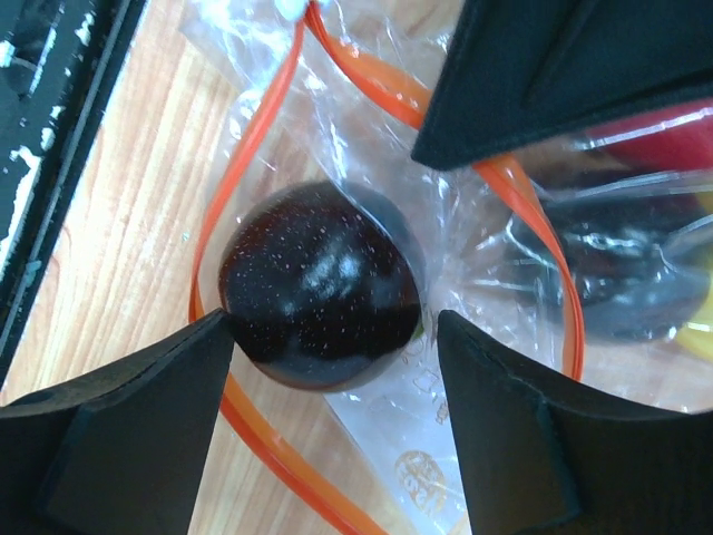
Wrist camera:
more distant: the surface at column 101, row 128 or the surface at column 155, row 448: surface at column 101, row 128
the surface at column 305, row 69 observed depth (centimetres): 15.7
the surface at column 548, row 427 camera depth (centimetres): 6.8
